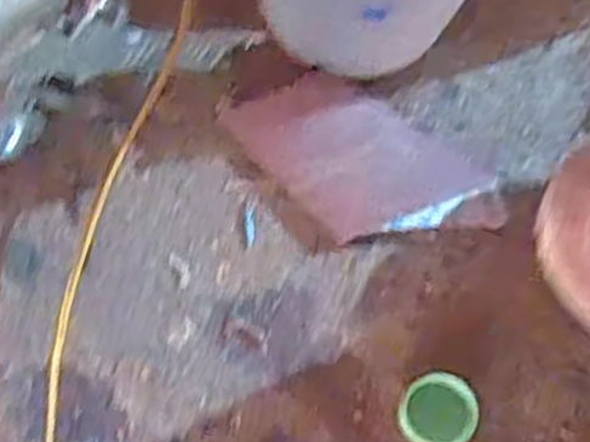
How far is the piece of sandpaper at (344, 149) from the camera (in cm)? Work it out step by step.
Opposite edges: (259, 95), (495, 228)
Physical size ≈ 16.5 cm
Apparent size = sqrt((495 - 259)^2 + (228 - 95)^2) = 271 px
Focal length ≈ 890 px
Distance = focal length * physical size / apparent size = 890 * 16.5 / 271 = 54.2 cm
